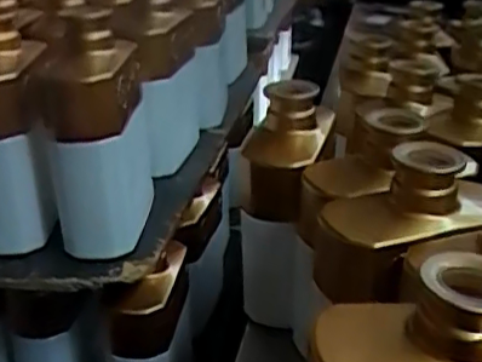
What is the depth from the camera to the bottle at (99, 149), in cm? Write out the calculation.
Edge pixels: (87, 50), (113, 258)
True span across the line of sight ~ 14.9 cm
Span in pixels = sqrt((113 - 87)**2 + (258 - 50)**2) = 210 px
Focal length ~ 700 px
Distance from the camera = focal length * true span / span in pixels = 700 * 14.9 / 210 = 49.7 cm
